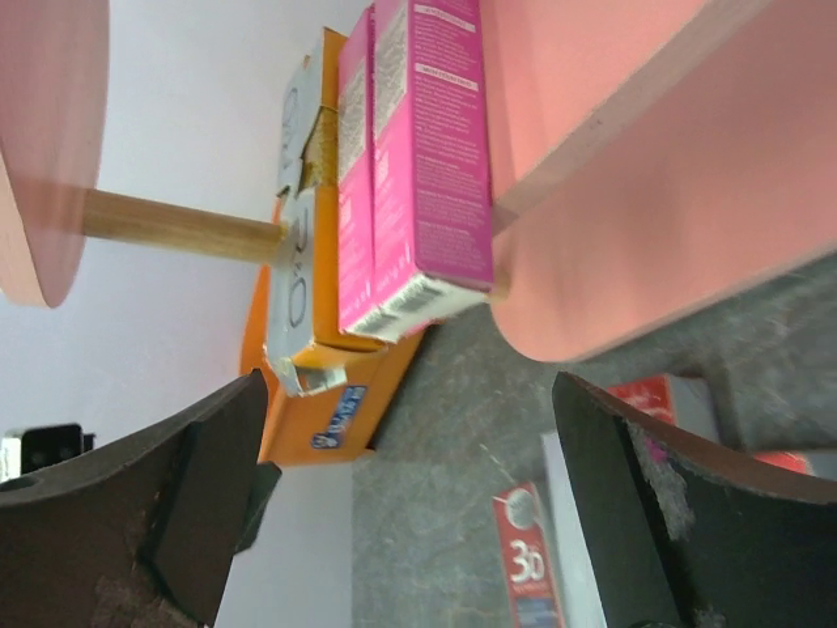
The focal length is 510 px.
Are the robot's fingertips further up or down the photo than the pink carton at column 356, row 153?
In the photo, the robot's fingertips appear further down.
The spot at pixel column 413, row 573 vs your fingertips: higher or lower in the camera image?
The spot at pixel column 413, row 573 is lower in the camera image.
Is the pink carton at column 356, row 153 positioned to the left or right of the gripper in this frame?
Left, no doubt.
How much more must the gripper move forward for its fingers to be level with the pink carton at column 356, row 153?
Approximately 0.125 metres.
